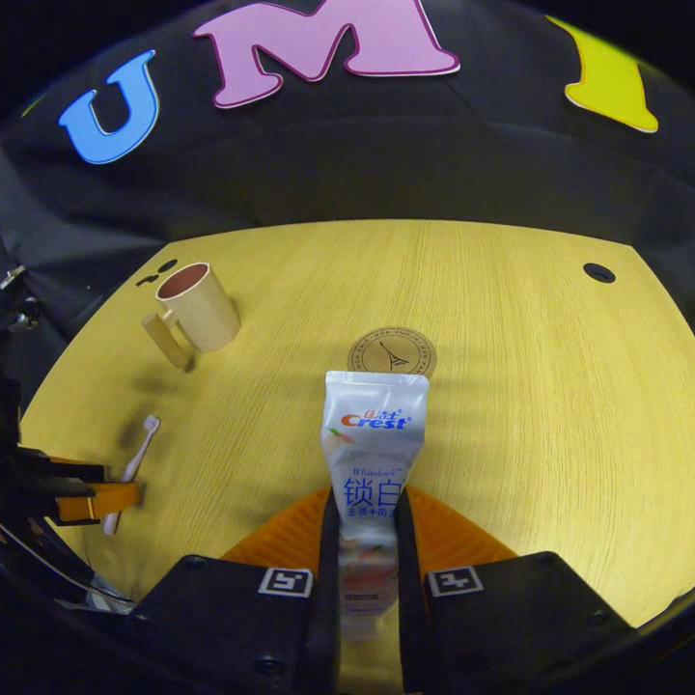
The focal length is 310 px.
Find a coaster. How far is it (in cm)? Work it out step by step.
Position in the image: (393, 351)
Endpoints: (352, 347), (434, 354)
Span in pixels = sqrt((434 - 352)^2 + (354 - 347)^2) = 82 px
Real span ≈ 8.6 cm
Distance = focal length * real span / span in pixels = 310 * 8.6 / 82 = 32.5 cm
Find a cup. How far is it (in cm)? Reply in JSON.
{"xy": [194, 311], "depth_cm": 31.1}
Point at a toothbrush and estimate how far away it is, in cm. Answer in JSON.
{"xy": [132, 468], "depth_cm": 24.6}
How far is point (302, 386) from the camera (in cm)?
30.5
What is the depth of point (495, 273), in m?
0.391
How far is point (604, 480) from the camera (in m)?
0.188
